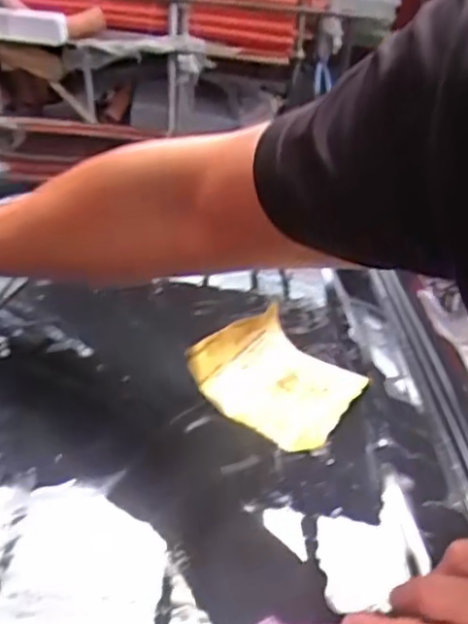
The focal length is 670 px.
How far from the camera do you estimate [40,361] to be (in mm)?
547

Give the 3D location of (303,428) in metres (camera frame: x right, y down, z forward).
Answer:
(0.054, 0.090, 0.508)

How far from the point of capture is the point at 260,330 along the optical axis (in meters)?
0.568

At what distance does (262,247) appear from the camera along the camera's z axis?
408mm

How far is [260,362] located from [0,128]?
1.064 metres

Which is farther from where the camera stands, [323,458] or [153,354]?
[153,354]

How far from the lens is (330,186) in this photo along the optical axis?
13.90 inches

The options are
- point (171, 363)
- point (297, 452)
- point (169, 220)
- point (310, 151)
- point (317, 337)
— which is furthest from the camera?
point (317, 337)

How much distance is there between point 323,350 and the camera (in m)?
0.606

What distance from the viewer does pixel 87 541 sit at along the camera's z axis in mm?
908

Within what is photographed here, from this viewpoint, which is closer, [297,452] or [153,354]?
[297,452]

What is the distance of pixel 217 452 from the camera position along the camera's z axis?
477 mm

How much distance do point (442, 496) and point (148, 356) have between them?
0.262 metres

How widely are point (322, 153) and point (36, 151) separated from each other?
1375mm

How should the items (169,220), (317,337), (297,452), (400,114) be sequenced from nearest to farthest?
(400,114) → (169,220) → (297,452) → (317,337)

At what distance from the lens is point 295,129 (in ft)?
1.162

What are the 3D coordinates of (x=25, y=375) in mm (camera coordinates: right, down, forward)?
(-162, 50, 527)

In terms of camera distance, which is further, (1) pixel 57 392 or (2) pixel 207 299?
(2) pixel 207 299

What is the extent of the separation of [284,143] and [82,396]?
262mm

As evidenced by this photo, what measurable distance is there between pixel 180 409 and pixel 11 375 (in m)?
0.134

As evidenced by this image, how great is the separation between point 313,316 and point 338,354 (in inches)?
2.56

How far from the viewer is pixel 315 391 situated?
1.806 feet

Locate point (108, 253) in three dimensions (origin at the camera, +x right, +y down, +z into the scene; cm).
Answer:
(-8.6, -3.9, 47.1)
